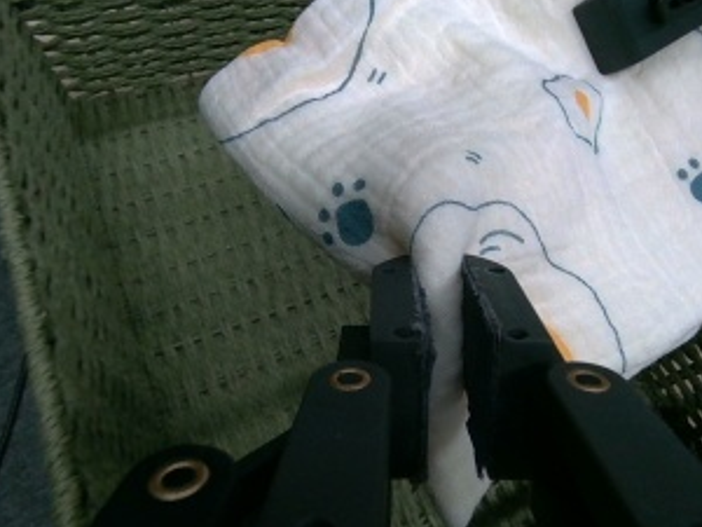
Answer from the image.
* **depth at the spot at column 581, row 52 (inches):** 5.9
* **the spot at column 286, row 394 z-depth (inches):** 10.8
* **more distant of the spot at column 604, row 26 / the spot at column 36, row 265:** spot at column 36, row 265
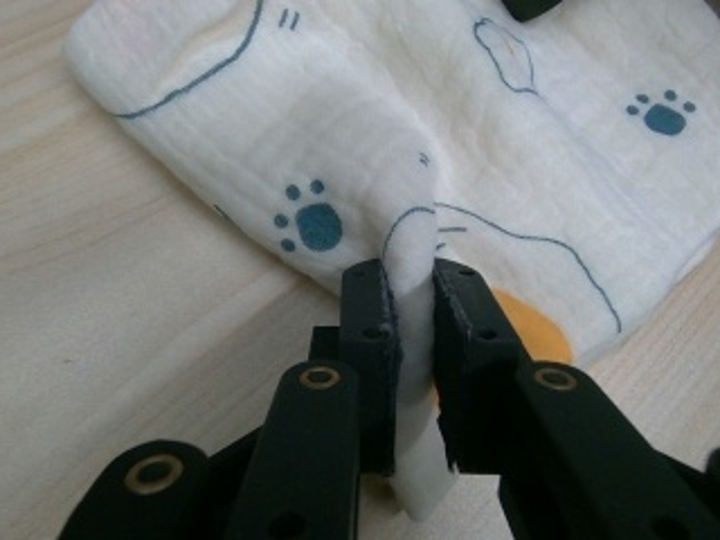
* **depth at the spot at column 536, row 241 (inches):** 3.8
* **the spot at column 415, row 316 z-depth (inches):** 3.4
* **more distant of the spot at column 226, row 196 / the spot at column 574, row 415:** spot at column 226, row 196
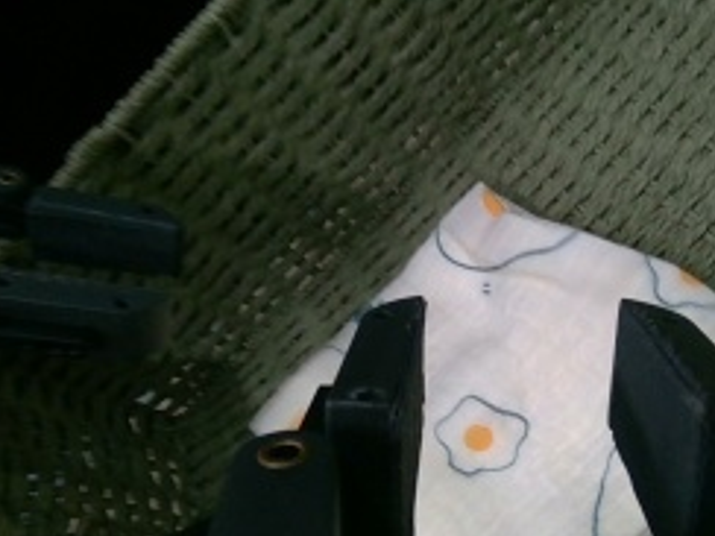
* **depth at the spot at column 394, row 402 (inches):** 2.9
* **the spot at column 83, row 399 z-depth (inches):** 11.4
* **more distant of the spot at column 33, row 300 / the spot at column 666, row 508:** spot at column 33, row 300
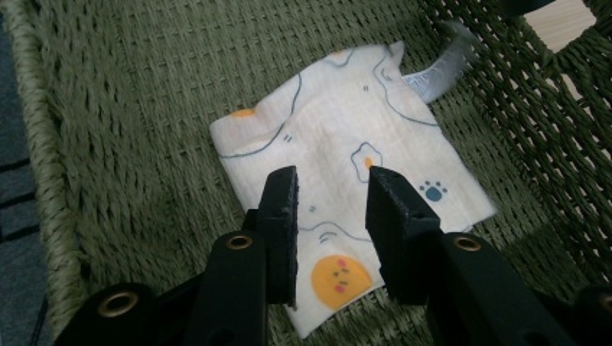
* **depth at the spot at column 5, row 241 (inches):** 31.7
* **the spot at column 143, row 188 z-depth (inches):** 6.6
* **more distant of the spot at column 143, row 32 / the spot at column 48, row 38:** spot at column 143, row 32
